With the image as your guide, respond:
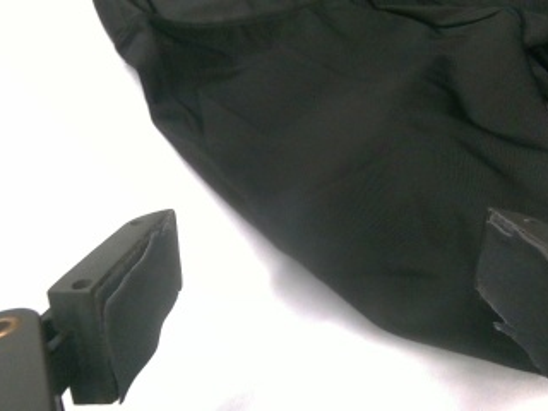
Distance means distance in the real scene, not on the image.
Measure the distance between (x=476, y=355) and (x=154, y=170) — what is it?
6.11 inches

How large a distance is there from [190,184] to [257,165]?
0.03 m

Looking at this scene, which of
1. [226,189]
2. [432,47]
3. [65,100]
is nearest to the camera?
[226,189]

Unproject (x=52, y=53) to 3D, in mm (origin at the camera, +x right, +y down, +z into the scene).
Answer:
(-128, -88, 220)

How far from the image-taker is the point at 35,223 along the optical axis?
15.9cm

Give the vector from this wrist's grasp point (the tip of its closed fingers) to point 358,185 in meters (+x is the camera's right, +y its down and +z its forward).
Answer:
(0.018, -0.015, 0.030)

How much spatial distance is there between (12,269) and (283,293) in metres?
0.10

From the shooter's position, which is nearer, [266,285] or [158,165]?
[266,285]

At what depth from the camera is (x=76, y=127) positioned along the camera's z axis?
7.47 inches

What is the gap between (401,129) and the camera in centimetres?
16.9

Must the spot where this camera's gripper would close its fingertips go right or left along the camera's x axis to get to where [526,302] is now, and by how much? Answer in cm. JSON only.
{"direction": "right", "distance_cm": 3.6}

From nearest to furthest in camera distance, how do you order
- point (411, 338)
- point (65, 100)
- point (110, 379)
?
point (110, 379) < point (411, 338) < point (65, 100)

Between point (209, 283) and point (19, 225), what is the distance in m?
0.08

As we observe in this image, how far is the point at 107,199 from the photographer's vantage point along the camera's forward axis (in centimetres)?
16.7

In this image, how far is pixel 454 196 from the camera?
0.466ft

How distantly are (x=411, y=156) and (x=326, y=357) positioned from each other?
89mm

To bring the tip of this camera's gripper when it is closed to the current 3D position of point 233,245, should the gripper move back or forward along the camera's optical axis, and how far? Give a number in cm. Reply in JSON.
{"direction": "forward", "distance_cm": 4.5}

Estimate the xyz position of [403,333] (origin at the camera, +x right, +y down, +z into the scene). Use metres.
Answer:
(0.048, 0.048, 0.136)

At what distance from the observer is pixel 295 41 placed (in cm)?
23.6

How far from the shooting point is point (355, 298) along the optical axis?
0.403ft

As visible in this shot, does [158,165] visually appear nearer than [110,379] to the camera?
No

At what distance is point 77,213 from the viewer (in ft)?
0.53

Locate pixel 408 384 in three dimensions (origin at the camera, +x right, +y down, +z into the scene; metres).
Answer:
(0.049, 0.065, 0.131)

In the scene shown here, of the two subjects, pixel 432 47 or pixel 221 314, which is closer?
pixel 221 314

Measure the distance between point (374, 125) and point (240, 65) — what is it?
0.10 metres

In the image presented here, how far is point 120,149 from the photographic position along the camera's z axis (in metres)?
0.18

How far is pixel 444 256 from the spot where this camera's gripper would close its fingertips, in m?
0.04
